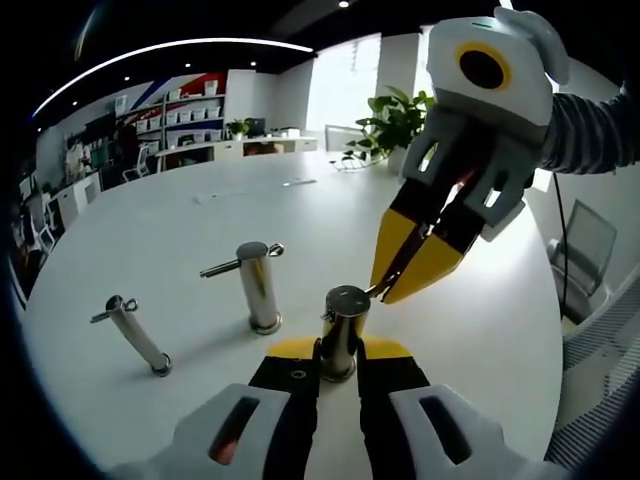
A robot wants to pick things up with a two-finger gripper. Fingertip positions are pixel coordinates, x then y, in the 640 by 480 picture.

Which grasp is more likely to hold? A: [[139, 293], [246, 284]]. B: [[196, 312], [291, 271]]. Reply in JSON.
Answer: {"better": "B", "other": "finger_hits_object"}

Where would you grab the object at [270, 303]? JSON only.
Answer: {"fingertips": [[227, 273], [295, 310]]}

